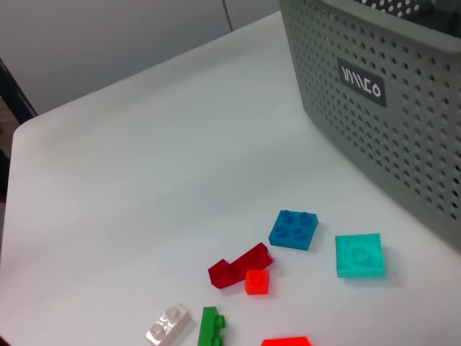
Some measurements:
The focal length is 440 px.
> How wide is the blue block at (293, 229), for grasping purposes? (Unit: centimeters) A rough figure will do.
3 cm
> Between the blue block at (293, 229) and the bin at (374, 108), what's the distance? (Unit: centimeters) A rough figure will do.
11 cm
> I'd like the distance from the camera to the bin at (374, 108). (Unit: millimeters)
301 mm
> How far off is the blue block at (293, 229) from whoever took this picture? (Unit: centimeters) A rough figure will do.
34 cm
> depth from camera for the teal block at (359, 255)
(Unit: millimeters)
310 mm
